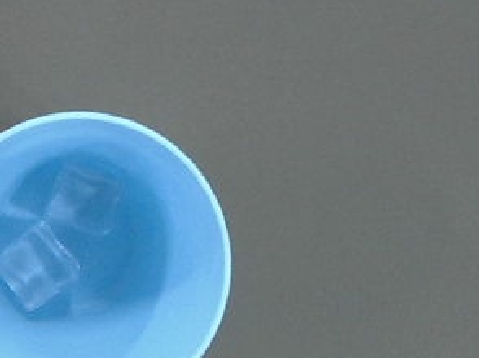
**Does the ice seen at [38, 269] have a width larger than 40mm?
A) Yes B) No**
B) No

